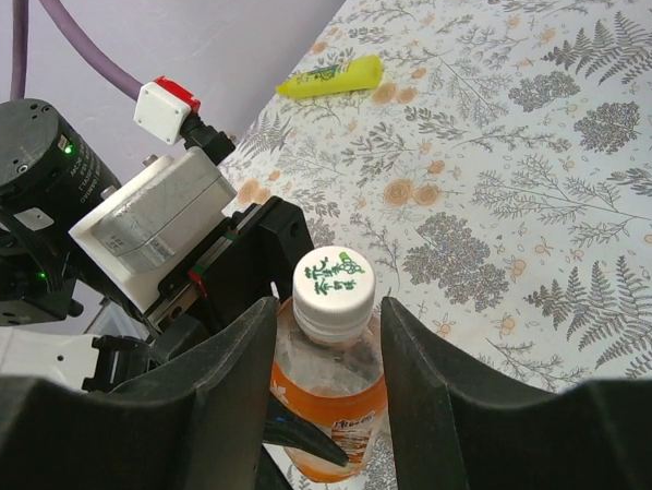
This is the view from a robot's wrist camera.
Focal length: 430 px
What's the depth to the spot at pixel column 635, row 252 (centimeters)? The depth is 36.5cm.
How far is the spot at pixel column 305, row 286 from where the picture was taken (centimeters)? 15.0cm or so.
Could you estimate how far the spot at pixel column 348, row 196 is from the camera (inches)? It's about 22.8in away.
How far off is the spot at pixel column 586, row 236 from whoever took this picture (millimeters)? Close to 393mm.
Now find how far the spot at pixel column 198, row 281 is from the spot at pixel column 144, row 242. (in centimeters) It's about 5.1cm.
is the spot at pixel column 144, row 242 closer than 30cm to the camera Yes.
